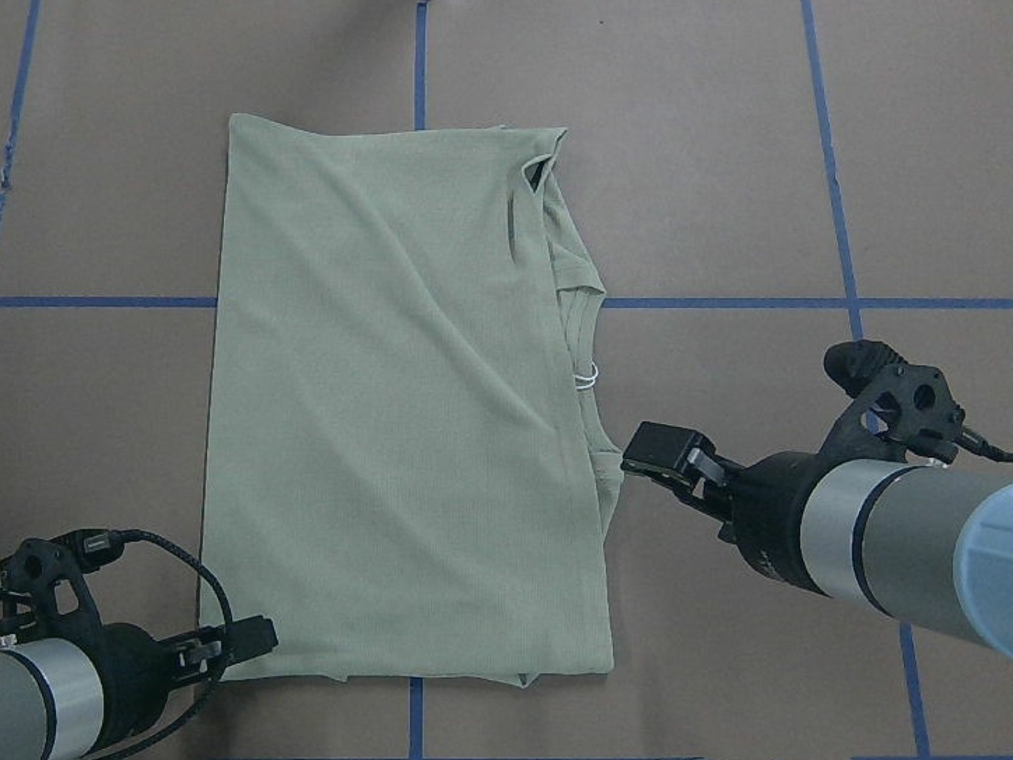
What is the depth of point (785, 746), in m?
0.765
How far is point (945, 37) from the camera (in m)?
1.021
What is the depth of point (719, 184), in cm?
94.1
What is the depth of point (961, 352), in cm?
88.9
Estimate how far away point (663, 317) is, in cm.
89.3
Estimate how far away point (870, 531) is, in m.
0.453
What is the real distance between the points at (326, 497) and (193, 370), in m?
0.175
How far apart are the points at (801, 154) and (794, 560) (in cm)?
58.7
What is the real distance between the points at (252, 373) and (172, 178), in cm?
22.7
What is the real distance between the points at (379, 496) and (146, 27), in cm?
57.1
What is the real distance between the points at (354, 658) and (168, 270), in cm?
39.7
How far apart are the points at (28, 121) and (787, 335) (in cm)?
76.2
